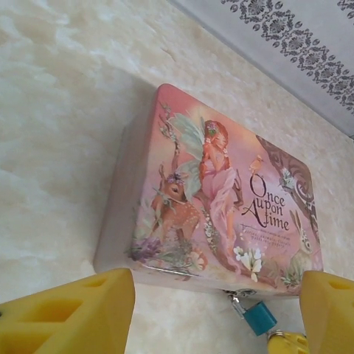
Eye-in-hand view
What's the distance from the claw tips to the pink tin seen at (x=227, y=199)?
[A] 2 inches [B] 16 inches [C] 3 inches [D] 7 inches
[D] 7 inches
